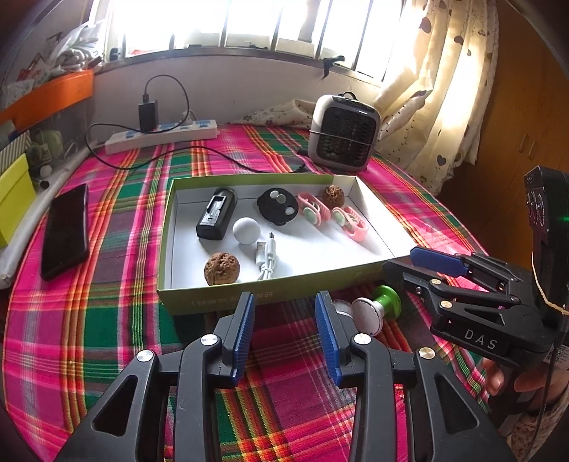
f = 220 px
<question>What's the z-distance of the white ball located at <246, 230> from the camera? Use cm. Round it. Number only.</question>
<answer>20</answer>
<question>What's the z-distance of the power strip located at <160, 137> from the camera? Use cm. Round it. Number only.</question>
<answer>36</answer>
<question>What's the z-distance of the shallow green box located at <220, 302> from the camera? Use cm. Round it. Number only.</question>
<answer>15</answer>
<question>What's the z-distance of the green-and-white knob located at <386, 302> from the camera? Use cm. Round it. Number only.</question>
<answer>16</answer>
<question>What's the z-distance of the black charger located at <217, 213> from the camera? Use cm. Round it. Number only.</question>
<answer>20</answer>
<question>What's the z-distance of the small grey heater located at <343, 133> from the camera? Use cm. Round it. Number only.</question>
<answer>33</answer>
